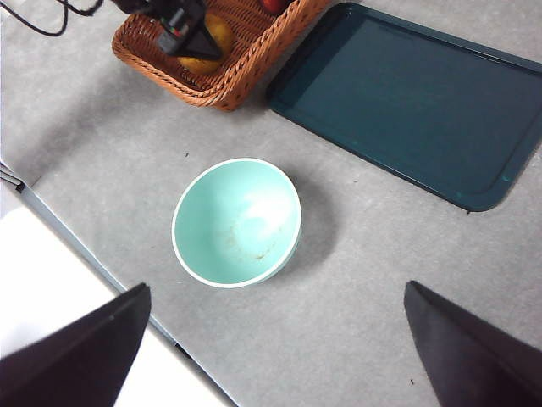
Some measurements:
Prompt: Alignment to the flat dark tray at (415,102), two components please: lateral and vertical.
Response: Right by 13.9 cm / up by 2.6 cm.

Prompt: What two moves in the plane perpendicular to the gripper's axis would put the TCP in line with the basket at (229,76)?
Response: Left by 5.0 cm / up by 5.0 cm.

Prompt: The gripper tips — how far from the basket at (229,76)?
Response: ~31.3 cm.

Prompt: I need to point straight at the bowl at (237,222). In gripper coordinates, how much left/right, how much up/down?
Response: Left by 4.2 cm / down by 8.9 cm.

